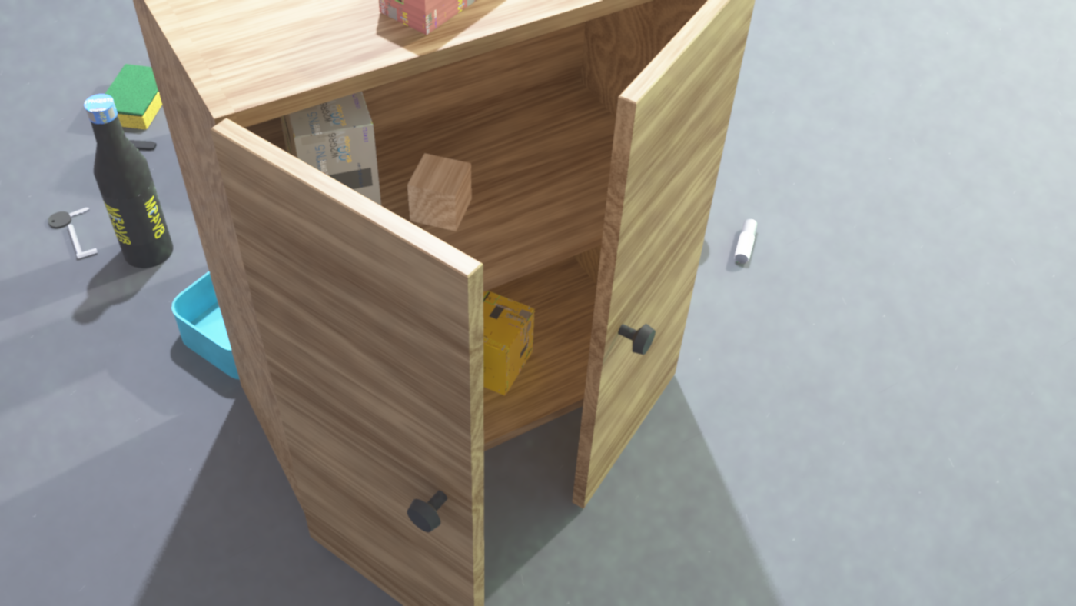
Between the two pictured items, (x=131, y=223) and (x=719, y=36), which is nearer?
(x=719, y=36)

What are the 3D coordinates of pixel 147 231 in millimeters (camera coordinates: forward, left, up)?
(1290, 465, 85)

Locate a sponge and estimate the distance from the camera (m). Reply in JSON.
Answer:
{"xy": [135, 96], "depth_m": 1.500}

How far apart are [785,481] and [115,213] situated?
81.9 cm

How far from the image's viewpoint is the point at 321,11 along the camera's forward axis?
30.89 inches

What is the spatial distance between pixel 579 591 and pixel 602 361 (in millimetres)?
266

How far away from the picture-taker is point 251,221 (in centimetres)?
74.0

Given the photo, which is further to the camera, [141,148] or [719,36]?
[141,148]

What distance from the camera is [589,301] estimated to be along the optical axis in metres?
1.300

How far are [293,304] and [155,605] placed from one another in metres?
0.433

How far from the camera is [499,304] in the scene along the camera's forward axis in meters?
1.188

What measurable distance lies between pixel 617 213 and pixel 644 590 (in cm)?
44.0

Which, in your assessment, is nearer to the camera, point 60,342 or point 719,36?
point 719,36

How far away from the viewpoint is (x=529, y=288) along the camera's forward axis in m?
1.310

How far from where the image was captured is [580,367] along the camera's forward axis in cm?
123.3

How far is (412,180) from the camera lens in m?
0.983

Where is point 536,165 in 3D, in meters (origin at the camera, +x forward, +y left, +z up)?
(1.070, 0.002, 0.136)

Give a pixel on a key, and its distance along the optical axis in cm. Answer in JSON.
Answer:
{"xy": [64, 218], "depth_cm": 137.6}

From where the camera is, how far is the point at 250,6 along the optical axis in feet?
2.578
